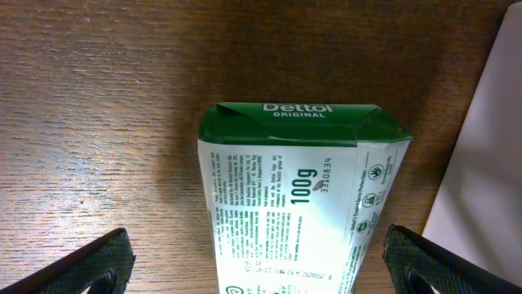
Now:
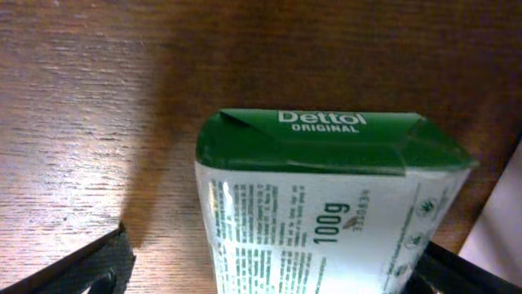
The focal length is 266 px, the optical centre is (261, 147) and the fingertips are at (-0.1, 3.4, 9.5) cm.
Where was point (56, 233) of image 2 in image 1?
[73, 216]
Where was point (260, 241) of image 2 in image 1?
[249, 203]
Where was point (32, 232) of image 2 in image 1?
[52, 215]
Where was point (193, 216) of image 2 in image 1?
[194, 198]
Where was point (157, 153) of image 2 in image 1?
[164, 141]
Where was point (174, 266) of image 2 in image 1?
[177, 246]
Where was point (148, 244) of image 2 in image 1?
[154, 225]
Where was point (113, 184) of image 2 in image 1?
[126, 170]
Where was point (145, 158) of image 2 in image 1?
[153, 146]
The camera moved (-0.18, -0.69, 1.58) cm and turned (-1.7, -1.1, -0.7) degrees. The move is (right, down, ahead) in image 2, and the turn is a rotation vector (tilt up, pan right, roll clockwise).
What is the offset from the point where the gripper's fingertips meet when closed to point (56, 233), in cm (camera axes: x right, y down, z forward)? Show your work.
Match in image 1: (73, 216)
Lens distortion: small
With the camera's turn undone = (73, 216) rotated by (1.7, 1.1, 0.7) degrees = (81, 205)
Shift in y = 205 - 233 = -28 px
Pixels from centre = 205 - 147 = 58 px
Depth = (focal length * move down - pixels from centre * move ahead) / shift = (266 * (-0.69) - 58 * 1.58) / (-28) = (-183.54 - 91.64) / (-28) = -275.18 / (-28) = 9.8 cm
Right of the camera = (x - centre x) * depth / focal length = (56 - 261) * 9.8 / 266 = -7.6 cm
Down from the camera = (y - centre y) * depth / focal length = (233 - 147) * 9.8 / 266 = 3.2 cm
Offset = (right, down, depth) - fingertips = (-7.6, 3.2, 9.8) - (-0.1, 3.4, 9.5) = (-7.5, -0.2, 0.3) cm
If I closed now, would that point be between the fingertips? no
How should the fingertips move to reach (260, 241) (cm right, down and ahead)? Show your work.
Match in image 1: (249, 203)
Lens distortion: small
With the camera's turn undone = (249, 203) rotated by (1.7, 1.1, 0.7) degrees = (254, 195)
Shift in y = 195 - 241 = -46 px
Pixels from centre = 195 - 147 = 48 px
Depth = (focal length * move down - pixels from centre * move ahead) / shift = (266 * (-0.69) - 48 * 1.58) / (-46) = (-183.54 - 75.84) / (-46) = -259.38 / (-46) = 5.6 cm
Right of the camera = (x - centre x) * depth / focal length = (260 - 261) * 5.6 / 266 = 0.0 cm
Down from the camera = (y - centre y) * depth / focal length = (241 - 147) * 5.6 / 266 = 2.0 cm
Offset = (right, down, depth) - fingertips = (0.0, 2.0, 5.6) - (-0.1, 3.4, 9.5) = (0.1, -1.4, -3.9) cm
If I closed now, would that point be between the fingertips? no
